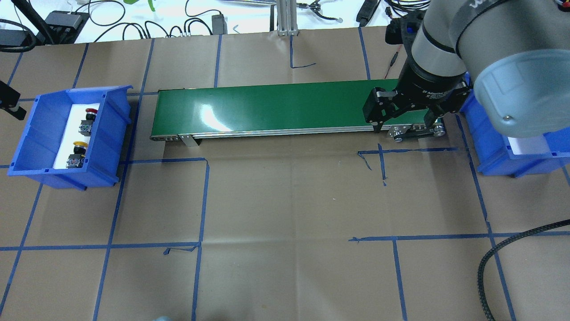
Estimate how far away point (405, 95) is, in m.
0.438
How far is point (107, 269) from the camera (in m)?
0.781
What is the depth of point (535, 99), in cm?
22.6
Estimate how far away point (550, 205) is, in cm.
79.7
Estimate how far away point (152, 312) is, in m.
0.737
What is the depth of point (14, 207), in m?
0.868
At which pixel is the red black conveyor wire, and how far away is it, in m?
(392, 62), 0.996 m
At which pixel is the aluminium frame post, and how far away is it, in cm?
(287, 16), 99.5 cm
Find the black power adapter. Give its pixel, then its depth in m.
(219, 25), 1.208 m
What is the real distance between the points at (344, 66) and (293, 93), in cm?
23.5
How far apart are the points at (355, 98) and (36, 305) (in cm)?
96.2
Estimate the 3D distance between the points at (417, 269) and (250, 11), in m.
1.082
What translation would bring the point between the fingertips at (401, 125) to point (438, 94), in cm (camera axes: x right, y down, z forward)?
-0.4, -2.4, -14.3
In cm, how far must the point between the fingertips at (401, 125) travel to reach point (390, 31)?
17.0
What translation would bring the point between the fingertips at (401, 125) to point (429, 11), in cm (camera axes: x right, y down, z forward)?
-4.8, -10.0, -21.3
